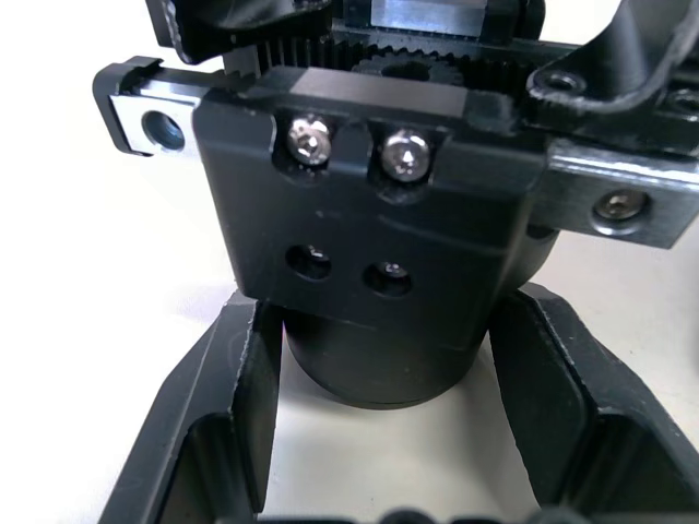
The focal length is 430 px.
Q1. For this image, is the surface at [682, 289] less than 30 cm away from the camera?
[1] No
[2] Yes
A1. 2

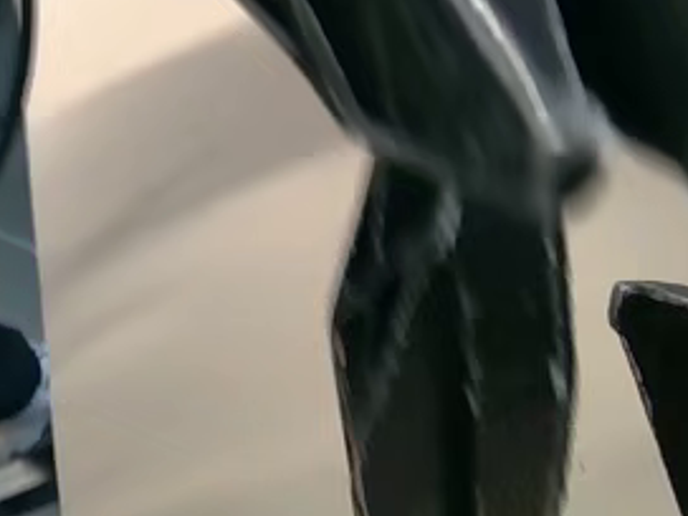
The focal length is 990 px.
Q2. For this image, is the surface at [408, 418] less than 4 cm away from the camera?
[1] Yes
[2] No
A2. 2

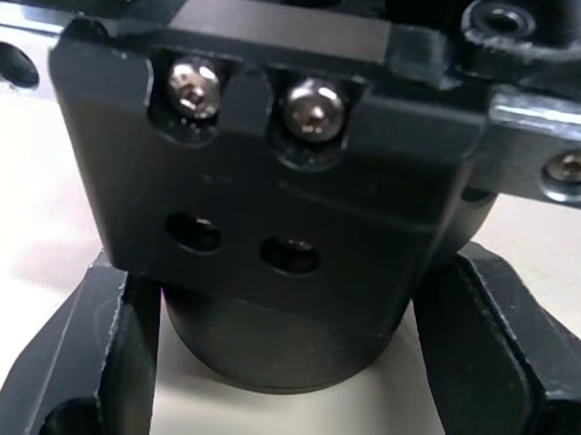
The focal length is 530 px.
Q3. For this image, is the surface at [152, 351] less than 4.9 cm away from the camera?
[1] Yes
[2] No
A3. 2

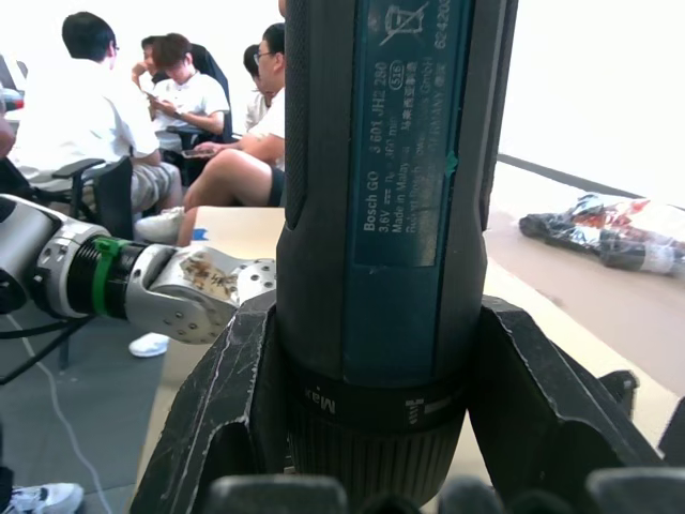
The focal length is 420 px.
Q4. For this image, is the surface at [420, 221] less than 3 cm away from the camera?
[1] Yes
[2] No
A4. 2

